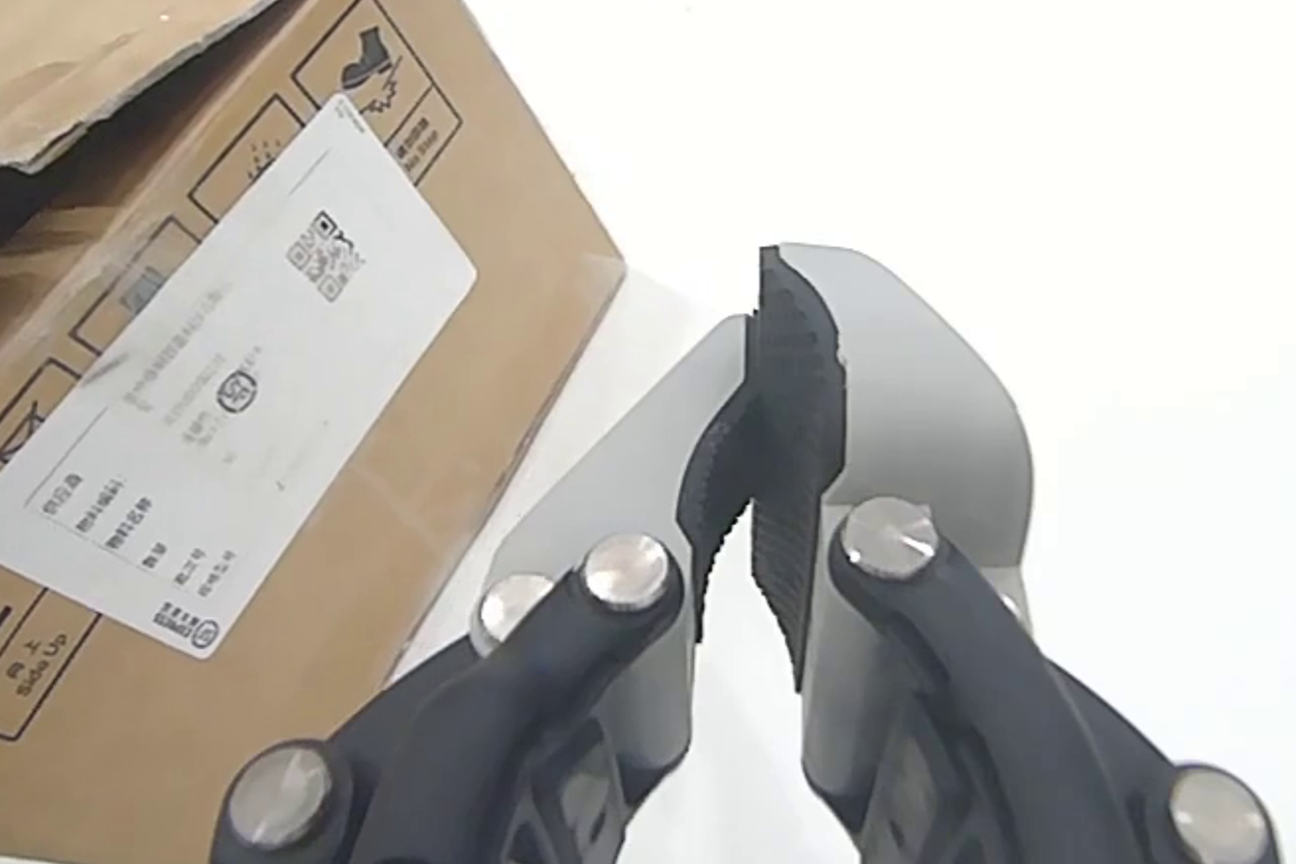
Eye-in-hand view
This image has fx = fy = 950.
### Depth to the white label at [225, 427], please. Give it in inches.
8.9 in

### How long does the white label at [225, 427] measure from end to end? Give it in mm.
125 mm

